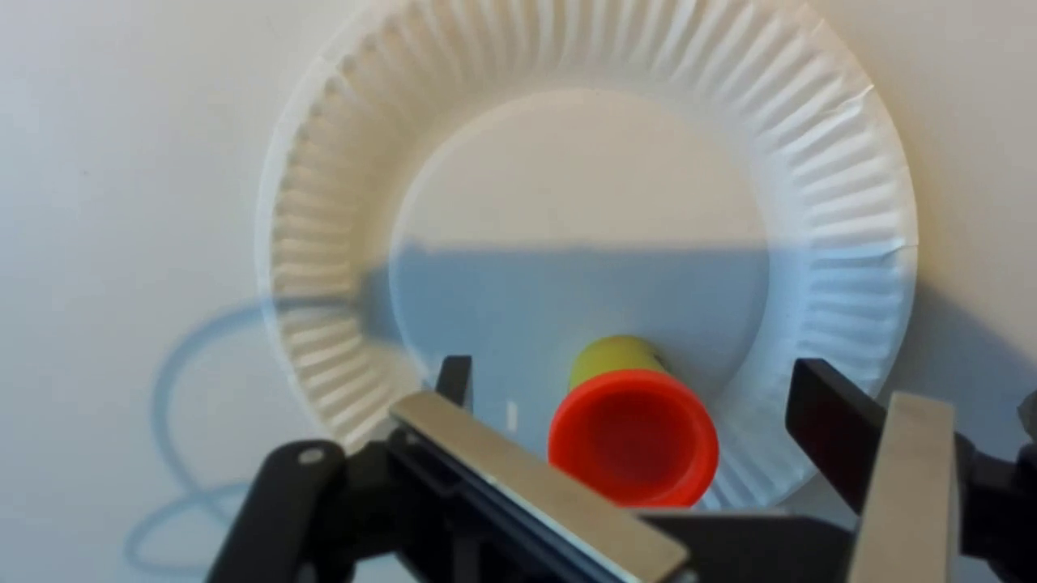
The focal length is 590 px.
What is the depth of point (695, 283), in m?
0.215
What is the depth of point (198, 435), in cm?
26.1
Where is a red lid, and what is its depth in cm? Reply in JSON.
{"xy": [633, 445], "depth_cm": 18.2}
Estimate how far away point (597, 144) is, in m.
0.202
